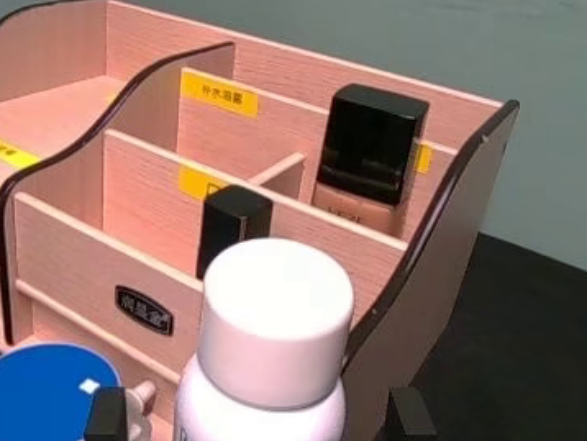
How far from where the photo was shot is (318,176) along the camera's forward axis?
0.286 meters

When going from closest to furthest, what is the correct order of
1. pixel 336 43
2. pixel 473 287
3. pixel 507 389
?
pixel 507 389, pixel 473 287, pixel 336 43

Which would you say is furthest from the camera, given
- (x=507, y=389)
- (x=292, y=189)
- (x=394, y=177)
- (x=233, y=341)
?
(x=507, y=389)

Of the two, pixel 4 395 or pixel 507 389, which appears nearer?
pixel 4 395

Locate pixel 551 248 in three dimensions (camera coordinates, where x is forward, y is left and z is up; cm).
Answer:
(49.8, -18.9, -2.0)

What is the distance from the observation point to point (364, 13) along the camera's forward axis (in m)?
0.498

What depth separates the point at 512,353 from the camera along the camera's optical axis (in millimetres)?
377

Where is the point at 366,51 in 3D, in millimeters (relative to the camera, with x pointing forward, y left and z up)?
(509, -56, 132)

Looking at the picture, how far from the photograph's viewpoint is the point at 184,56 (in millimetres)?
347

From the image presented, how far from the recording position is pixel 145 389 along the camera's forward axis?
0.273m

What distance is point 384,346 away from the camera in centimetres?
24.4

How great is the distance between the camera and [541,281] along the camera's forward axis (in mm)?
449

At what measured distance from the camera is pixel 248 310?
0.468 ft

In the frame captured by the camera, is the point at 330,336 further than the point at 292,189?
No

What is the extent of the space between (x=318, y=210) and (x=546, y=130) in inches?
10.44

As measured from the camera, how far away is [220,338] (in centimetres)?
14.5

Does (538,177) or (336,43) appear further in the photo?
(336,43)

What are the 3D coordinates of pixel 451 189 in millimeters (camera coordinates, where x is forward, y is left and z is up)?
(254, -60, 12)

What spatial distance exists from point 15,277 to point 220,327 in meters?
0.185

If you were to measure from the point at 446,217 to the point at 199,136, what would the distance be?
0.154 m

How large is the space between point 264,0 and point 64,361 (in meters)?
0.386

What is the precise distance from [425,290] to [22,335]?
19.3 centimetres

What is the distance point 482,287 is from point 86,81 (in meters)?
0.298
